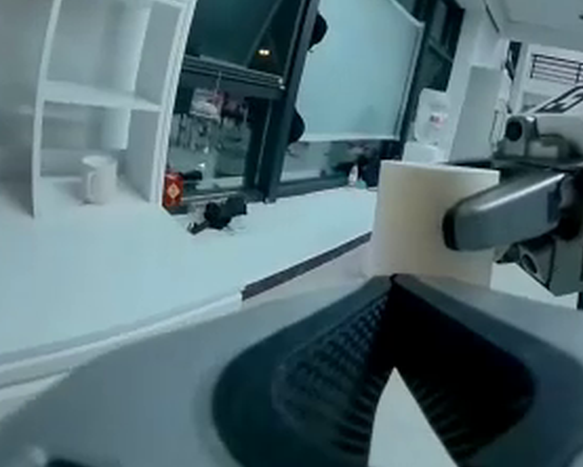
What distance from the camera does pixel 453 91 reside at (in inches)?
129.97

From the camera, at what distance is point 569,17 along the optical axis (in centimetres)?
239.5

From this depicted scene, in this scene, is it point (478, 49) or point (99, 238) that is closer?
point (99, 238)

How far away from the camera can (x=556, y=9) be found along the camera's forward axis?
2.324 metres

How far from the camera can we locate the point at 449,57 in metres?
3.117

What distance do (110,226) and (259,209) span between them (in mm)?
1238

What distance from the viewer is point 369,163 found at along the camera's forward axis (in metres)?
2.799

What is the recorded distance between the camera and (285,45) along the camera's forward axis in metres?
1.589

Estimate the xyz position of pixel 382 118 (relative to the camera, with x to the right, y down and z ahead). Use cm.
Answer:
(80.7, -102.8, 267.9)

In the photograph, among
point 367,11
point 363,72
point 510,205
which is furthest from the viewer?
point 363,72

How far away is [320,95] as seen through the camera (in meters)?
2.014

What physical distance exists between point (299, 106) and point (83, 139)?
52.89 inches

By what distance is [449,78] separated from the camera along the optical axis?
130.04 inches

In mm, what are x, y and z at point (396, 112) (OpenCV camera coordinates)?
(1012, -1162, 2828)

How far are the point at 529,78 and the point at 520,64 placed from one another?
0.286 metres

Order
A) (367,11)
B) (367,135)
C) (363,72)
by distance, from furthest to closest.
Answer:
1. (367,135)
2. (363,72)
3. (367,11)

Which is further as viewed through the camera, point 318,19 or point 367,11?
point 367,11

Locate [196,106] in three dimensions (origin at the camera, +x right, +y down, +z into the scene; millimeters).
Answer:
(-517, -628, 1588)

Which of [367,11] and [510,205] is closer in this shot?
[510,205]

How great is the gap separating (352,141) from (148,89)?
6.987 ft

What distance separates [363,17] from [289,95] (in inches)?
38.55

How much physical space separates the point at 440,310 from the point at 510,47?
219.40 inches

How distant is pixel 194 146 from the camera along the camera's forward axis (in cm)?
171.4
